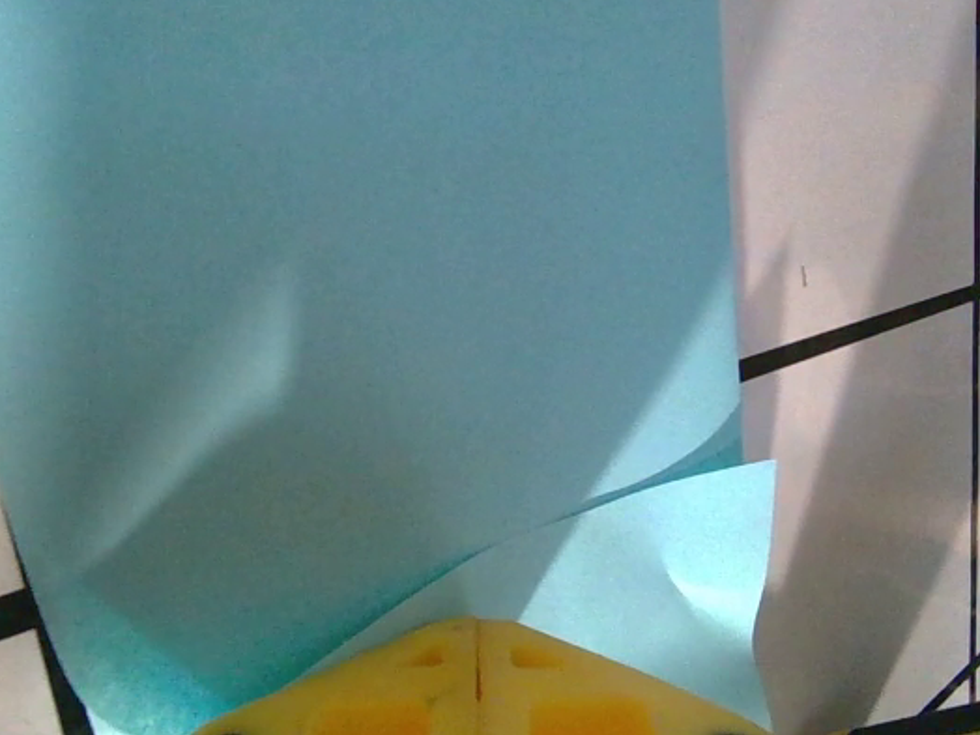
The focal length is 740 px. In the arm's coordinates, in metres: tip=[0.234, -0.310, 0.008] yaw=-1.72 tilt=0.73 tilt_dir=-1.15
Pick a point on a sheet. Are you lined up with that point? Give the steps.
Sheet: pixel (330, 272)
Where the gripper would land if lowered straight down: (460, 652)
Error right in the image ≈ -0.017 m
Error up in the image ≈ 0.048 m
Image right, in the arm's axes = (cos(yaw), sin(yaw)) = (cos(-1.72), sin(-1.72)) = (-0.149, -0.989)
Image up, in the arm's axes = (-sin(yaw), cos(yaw)) = (0.989, -0.149)
Move = error right · image right + error up · image up = -0.017 · (-0.149, -0.989) + 0.048 · (0.989, -0.149) = (0.050, 0.010) m
Goal = tip + move = (0.234, -0.310) + (0.050, 0.010) = (0.284, -0.300) m
Length of the move = √(0.050² + 0.010²) = 0.051 m
Lined up (within 0.02 m)? 0.051 ≥ 0.02, so no
